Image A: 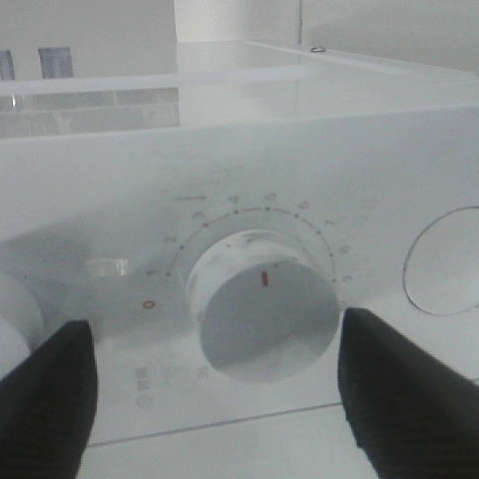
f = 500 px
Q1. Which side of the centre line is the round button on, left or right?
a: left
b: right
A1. b: right

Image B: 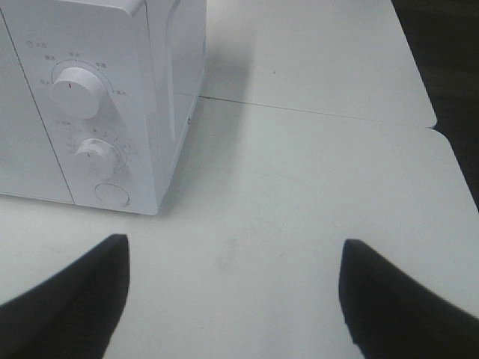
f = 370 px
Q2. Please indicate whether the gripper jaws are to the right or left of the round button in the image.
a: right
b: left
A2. a: right

